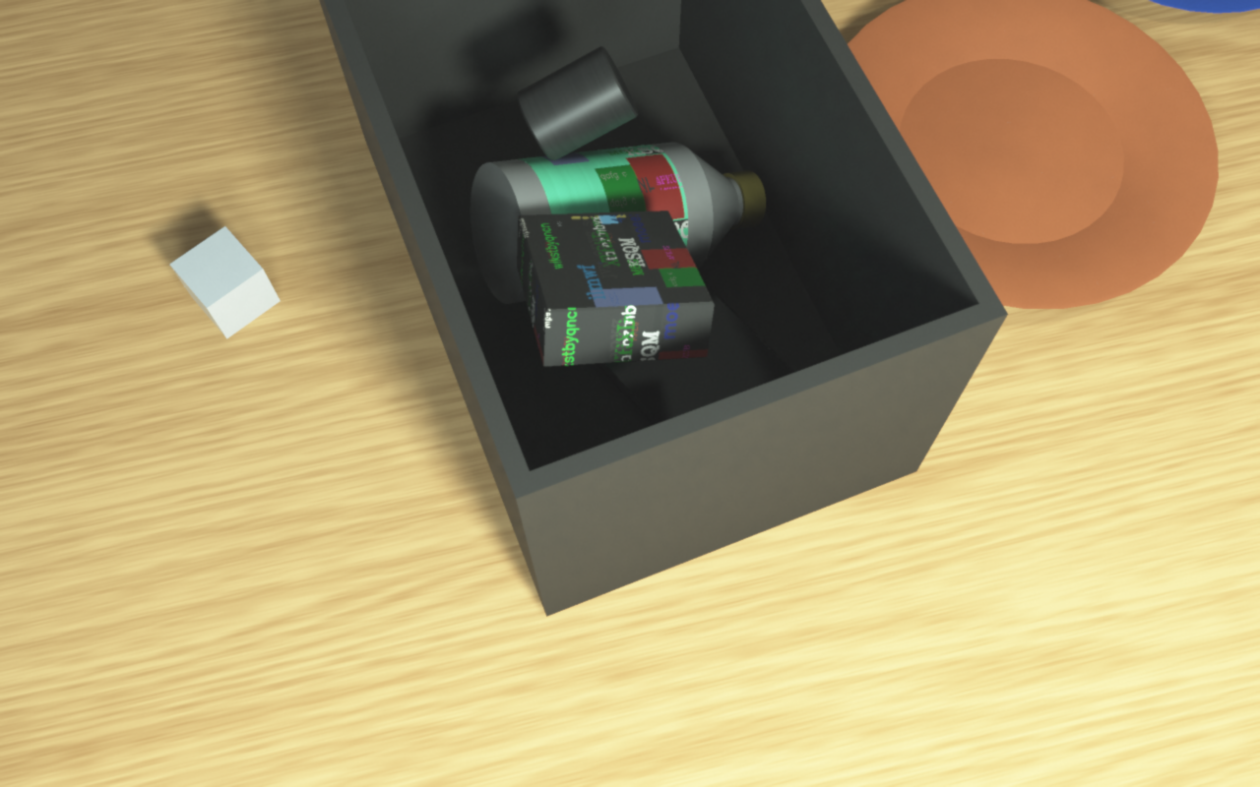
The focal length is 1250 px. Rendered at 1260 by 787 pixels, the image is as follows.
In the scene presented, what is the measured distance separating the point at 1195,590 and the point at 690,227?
11.91 inches

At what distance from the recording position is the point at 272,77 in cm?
73.6

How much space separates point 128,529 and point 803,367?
0.352 metres

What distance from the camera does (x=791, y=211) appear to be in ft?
2.131

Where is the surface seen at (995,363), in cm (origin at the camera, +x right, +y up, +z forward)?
(19.3, 1.6, 65.7)

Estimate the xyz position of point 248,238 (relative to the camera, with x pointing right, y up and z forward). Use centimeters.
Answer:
(-21.1, 8.6, 69.0)

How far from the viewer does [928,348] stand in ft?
1.565

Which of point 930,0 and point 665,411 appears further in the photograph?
point 930,0

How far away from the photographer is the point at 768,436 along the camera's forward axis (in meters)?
0.494

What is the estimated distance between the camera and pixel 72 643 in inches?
23.53

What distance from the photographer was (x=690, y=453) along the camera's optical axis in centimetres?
47.6

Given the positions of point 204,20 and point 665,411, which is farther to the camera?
point 204,20

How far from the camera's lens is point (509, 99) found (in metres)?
0.722

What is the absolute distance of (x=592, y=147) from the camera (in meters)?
0.711

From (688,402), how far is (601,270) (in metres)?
0.130

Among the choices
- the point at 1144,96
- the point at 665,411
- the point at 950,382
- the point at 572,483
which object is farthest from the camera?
the point at 1144,96

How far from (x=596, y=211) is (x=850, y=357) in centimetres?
17.0
